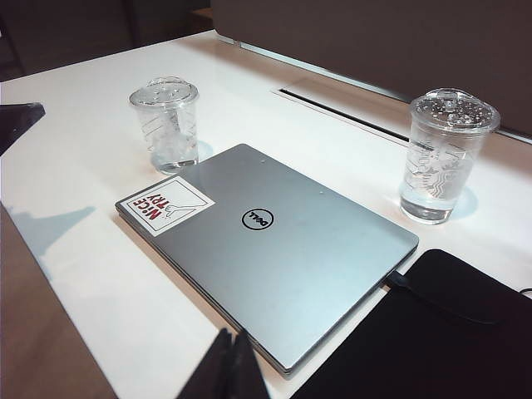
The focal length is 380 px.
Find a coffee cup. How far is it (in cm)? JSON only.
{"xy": [167, 125], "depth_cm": 53.0}
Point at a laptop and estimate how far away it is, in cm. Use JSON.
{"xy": [274, 248], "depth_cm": 43.5}
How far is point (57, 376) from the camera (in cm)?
34.0
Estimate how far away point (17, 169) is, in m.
0.609
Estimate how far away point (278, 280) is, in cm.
39.9
